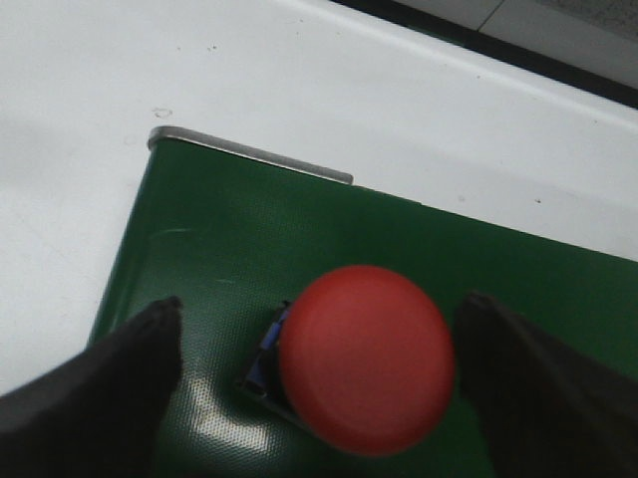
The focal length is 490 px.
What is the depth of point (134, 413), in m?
0.095
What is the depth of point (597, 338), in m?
0.209
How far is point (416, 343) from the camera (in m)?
0.107
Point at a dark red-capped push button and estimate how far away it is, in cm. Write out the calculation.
Position in the image: (366, 354)
Opposite edges: (366, 266), (366, 454)
Apparent size = 454 − 266 = 188 px
True size ≈ 3.9 cm
Depth = focal length × true size ÷ apparent size = 490 × 3.9 ÷ 188 = 10.2 cm
